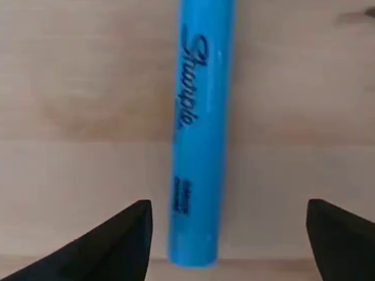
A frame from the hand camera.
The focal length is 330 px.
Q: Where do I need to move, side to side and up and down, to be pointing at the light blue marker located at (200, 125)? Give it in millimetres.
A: Left 11 millimeters, then up 29 millimeters.
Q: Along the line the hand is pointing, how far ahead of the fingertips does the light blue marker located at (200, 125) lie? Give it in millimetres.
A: Approximately 8 millimeters.
